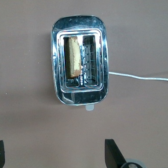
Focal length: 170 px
(1) How far must I translate sideways so my jaws align with the toaster located at <78, 93>?
Solution: Close to 4.9 cm to the right.
(2) What is the depth gap between the gripper fingertips and the toaster located at <78, 93>, along the approach direction only?
Solution: Roughly 31.6 cm.
